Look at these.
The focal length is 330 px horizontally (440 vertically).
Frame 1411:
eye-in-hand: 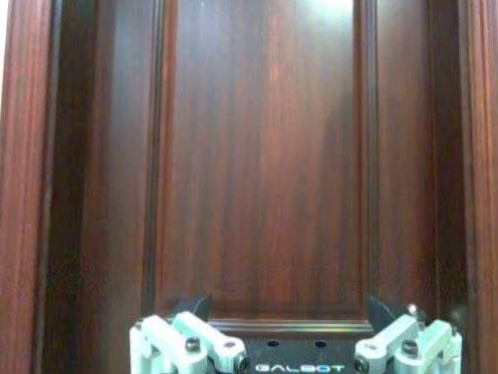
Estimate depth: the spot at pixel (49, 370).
53.4 cm
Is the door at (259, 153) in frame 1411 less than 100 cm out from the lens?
yes
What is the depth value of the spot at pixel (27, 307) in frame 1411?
51.3 cm
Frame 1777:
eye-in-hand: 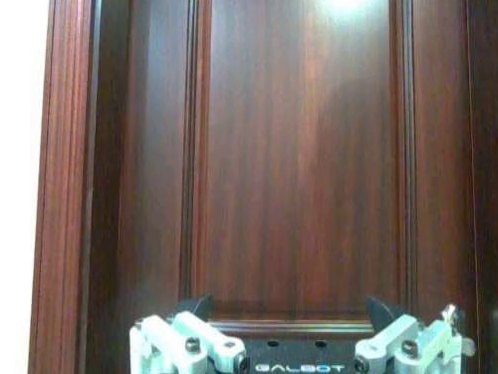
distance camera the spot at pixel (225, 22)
65.1 cm
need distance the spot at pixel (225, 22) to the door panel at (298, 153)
24.3 cm
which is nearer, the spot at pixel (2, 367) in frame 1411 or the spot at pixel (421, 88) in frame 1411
the spot at pixel (2, 367) in frame 1411
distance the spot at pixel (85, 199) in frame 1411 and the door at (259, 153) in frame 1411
32.9 cm
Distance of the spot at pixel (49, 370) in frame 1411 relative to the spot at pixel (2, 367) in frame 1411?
5.9 cm
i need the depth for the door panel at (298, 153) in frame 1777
61.2 cm
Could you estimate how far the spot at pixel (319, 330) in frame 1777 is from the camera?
56.7 cm
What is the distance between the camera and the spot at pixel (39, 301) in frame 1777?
51.2 cm
